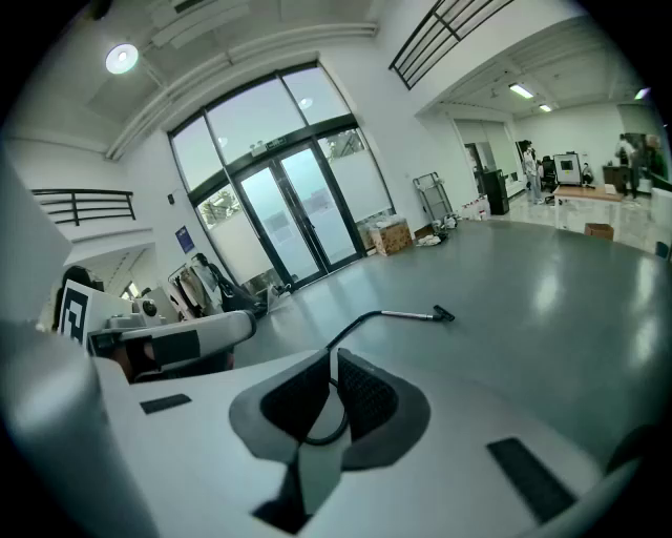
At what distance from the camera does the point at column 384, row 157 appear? Around 2.39 m
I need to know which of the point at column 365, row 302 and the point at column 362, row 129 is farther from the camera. The point at column 362, row 129
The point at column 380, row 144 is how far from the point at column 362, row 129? Around 0.47 m
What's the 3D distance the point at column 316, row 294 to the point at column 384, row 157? Around 2.65 m
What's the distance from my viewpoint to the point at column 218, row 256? Around 2.58 m
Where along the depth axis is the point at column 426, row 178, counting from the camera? Around 2.52 m
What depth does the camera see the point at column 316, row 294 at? Around 2.44 m
